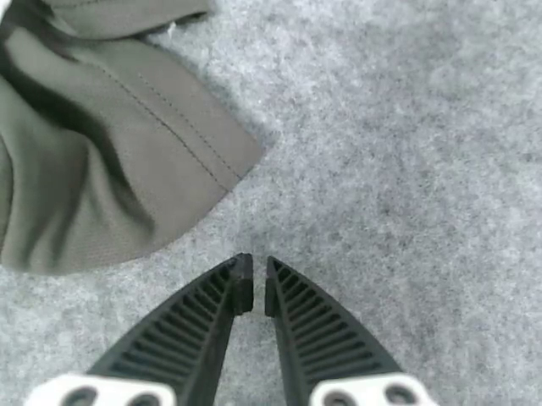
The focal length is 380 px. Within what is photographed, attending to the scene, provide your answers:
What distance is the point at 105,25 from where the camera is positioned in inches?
5.23

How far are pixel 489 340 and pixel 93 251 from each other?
0.139 m

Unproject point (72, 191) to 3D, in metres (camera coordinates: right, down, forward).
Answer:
(-0.067, -0.004, 0.124)

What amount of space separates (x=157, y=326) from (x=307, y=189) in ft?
0.230

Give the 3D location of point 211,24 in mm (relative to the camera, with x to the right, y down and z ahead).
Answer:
(-25, -65, 140)

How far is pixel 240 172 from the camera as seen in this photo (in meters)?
0.135

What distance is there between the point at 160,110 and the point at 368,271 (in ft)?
0.300

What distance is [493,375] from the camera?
5.31 inches

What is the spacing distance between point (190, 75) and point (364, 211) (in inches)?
3.06

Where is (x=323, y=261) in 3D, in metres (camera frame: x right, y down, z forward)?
(0.016, 0.021, 0.135)

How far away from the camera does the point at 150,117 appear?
12.8 centimetres

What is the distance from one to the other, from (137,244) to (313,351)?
0.073 metres

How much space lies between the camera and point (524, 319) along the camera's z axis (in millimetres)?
136

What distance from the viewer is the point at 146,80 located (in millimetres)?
130

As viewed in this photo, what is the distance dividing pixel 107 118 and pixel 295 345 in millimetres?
95

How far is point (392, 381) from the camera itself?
0.072 meters

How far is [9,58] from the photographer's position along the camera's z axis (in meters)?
0.126

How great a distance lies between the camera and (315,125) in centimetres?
13.8
